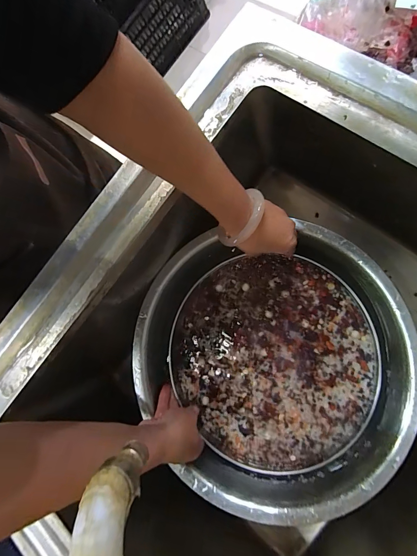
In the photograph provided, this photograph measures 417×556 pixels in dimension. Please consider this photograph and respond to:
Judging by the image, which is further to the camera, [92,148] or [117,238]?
[92,148]

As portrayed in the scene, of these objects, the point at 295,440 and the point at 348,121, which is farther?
the point at 295,440

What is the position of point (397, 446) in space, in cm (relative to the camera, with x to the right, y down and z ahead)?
(22.5, 19.4, 39.3)

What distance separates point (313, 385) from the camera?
469 mm

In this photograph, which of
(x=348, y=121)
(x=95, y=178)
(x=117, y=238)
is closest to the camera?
(x=348, y=121)

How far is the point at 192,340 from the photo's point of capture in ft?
1.667

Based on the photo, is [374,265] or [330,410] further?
[330,410]

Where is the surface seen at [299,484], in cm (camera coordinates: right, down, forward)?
(12.1, 26.3, 45.0)

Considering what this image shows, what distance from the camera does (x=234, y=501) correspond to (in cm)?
44.2

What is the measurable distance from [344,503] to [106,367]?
1.320ft

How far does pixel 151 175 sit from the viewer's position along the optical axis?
358 mm

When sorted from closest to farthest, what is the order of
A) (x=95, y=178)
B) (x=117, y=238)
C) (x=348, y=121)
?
1. (x=348, y=121)
2. (x=117, y=238)
3. (x=95, y=178)

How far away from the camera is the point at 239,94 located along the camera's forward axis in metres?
0.337

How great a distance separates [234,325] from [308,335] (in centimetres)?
11.1

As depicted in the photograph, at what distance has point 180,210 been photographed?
1.324 feet

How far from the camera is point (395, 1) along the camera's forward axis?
444 mm

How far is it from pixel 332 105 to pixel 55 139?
0.393 metres

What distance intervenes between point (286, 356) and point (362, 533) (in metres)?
0.241

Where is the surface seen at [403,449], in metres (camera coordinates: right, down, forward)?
(0.229, 0.195, 0.389)

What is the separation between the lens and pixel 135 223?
36.2 cm

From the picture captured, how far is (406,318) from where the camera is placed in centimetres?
39.6

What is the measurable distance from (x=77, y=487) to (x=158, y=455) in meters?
0.083

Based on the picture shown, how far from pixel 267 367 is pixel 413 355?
192mm
